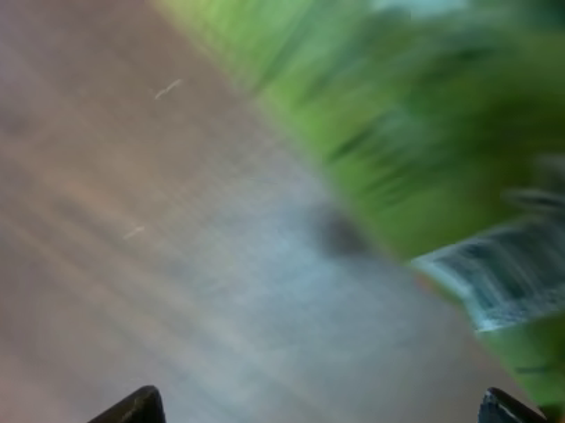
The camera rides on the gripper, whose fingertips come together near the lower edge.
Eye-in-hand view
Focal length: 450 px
* **Wrist camera up/down from the tool axis toward the green packet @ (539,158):** Up
* **sideways offset of the green packet from fingertips:** 5 cm to the right
* **approach-axis distance from the gripper tips to the green packet:** 2 cm
